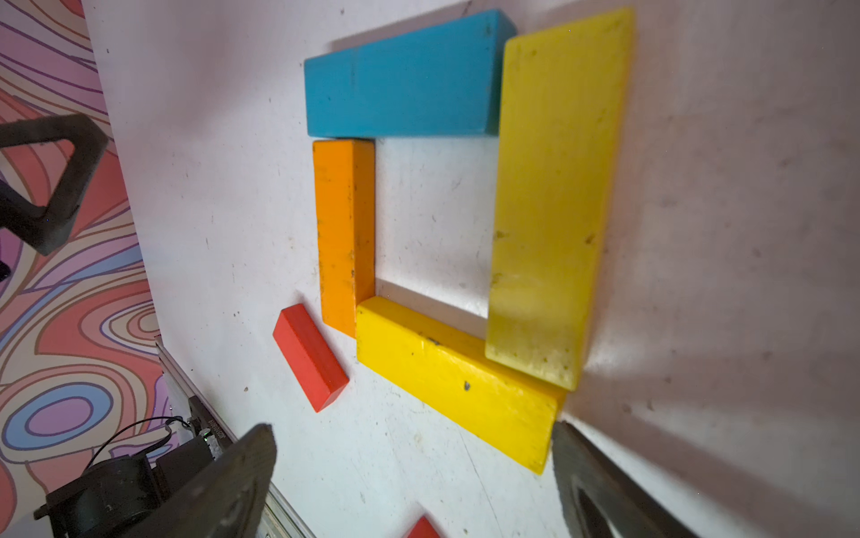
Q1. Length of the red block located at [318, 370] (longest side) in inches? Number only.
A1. 2.4

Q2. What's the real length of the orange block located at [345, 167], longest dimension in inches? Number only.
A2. 3.4

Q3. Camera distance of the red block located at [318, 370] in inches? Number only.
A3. 7.1

